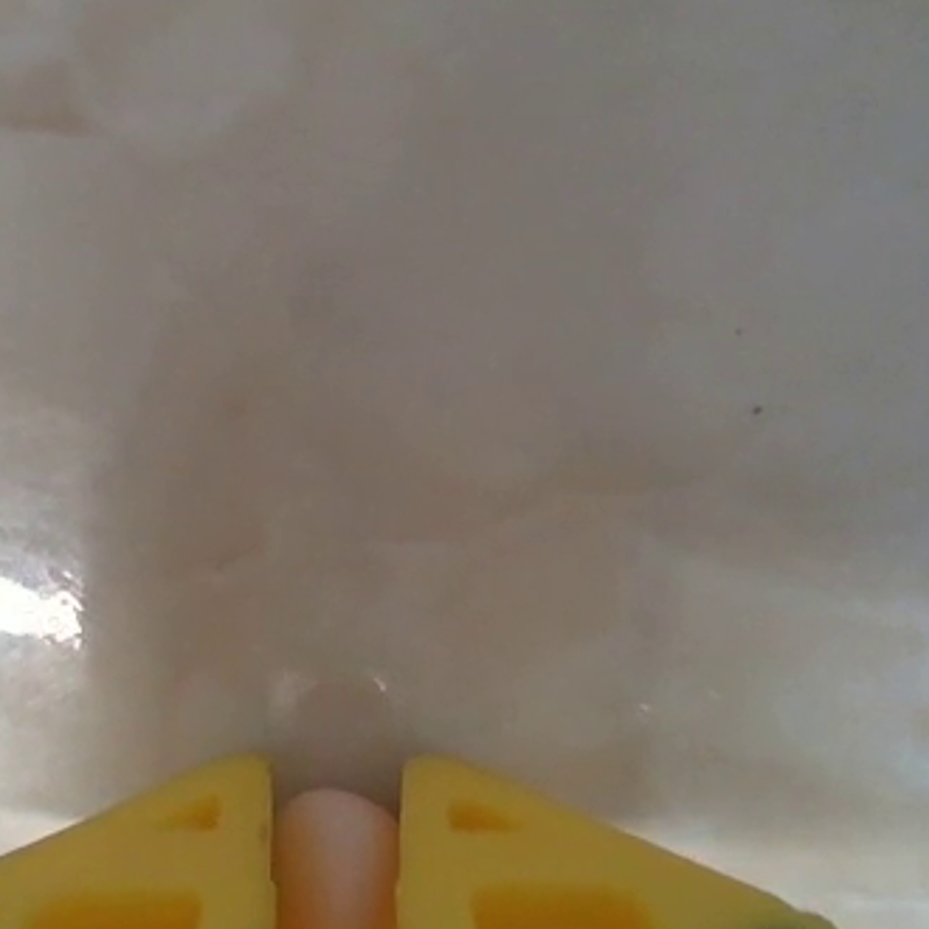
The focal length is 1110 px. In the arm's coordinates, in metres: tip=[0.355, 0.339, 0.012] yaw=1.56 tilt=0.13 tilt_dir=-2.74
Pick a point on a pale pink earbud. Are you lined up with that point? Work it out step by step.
Pale pink earbud: pixel (333, 893)
Spot straight below the gripper: (340, 815)
Error right in the image ≈ 0.000 m
Error up in the image ≈ -0.001 m
Image right, in the arm's axes = (cos(yaw), sin(yaw)) = (cos(1.56), sin(1.56)) = (0.011, 1.000)
Image up, in the arm's axes = (-sin(yaw), cos(yaw)) = (-1.000, 0.011)
Move = error right × image right + error up × image up = 0.000 × (0.011, 1.000) + (-0.001) × (-1.000, 0.011) = (0.001, 0.000) m
Goal = tip + move = (0.355, 0.339) + (0.001, 0.000) = (0.356, 0.339) m
Distance to move = √(0.001² + 0.000²) = 0.001 m
Lined up (within 0.02 m)? 0.001 < 0.02, so yes
